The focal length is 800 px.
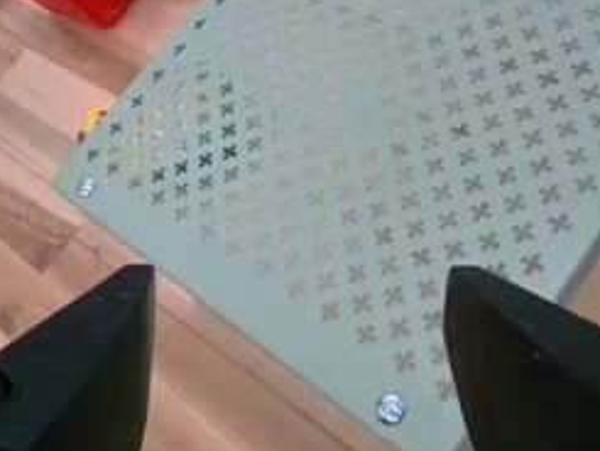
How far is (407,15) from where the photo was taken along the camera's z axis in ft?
1.074

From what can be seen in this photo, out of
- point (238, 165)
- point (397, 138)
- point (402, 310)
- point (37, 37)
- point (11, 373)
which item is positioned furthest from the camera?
point (37, 37)

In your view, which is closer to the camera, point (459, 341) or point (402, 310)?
point (459, 341)

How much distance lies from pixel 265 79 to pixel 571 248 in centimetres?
14.6

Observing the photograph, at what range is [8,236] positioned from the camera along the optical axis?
54.9 cm

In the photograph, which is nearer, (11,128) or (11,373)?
(11,373)

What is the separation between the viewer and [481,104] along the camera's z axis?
0.296 m

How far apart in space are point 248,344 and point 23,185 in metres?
0.235

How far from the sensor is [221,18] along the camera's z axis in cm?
36.8

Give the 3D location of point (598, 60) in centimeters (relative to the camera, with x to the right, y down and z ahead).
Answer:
(10.4, -5.8, 28.5)

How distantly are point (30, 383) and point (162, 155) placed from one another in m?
0.279

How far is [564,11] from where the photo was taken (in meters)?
0.300

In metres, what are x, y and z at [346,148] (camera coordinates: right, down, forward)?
(0.017, -0.030, 0.307)

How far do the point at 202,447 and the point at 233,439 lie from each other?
19 mm

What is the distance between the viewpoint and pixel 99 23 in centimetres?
60.4

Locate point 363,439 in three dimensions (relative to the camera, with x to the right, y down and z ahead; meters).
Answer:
(0.029, 0.102, 0.396)

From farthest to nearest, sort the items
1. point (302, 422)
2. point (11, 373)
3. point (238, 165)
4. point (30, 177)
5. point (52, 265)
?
point (30, 177) > point (52, 265) > point (302, 422) > point (238, 165) > point (11, 373)

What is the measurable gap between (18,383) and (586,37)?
268mm

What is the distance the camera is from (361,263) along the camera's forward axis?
0.282 meters

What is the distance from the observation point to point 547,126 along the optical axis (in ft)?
0.920

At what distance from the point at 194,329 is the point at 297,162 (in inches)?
7.04

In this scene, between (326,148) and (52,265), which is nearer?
(326,148)

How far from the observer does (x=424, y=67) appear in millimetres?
312
